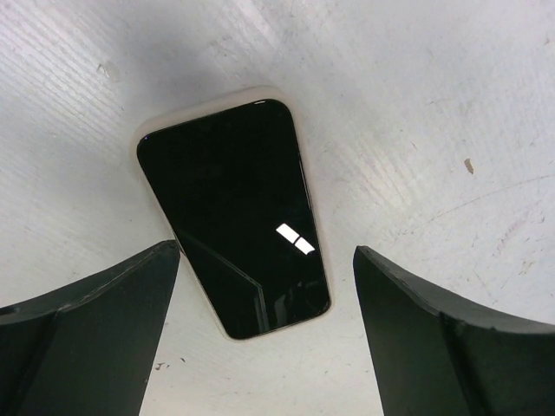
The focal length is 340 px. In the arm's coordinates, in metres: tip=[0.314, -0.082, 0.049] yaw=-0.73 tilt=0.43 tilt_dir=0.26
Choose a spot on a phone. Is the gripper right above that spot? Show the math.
Phone: at (224, 173)
Where the gripper would land: (251, 212)
Offset right in the picture ≈ -0.013 m
Offset up in the picture ≈ 0.023 m
Picture right, in the arm's axes = (cos(yaw), sin(yaw)) = (cos(-0.73), sin(-0.73)) = (0.745, -0.667)
Picture up, in the arm's axes = (-sin(yaw), cos(yaw)) = (0.667, 0.745)
Move = offset right × picture right + offset up × picture up = -0.013 × (0.745, -0.667) + 0.023 × (0.667, 0.745) = (0.006, 0.026) m
Target = tip + move = (0.314, -0.082) + (0.006, 0.026) = (0.320, -0.056) m
Distance to move = √(0.006² + 0.026²) = 0.027 m
Lined up (within 0.02 m)? 0.027 ≥ 0.02, so no
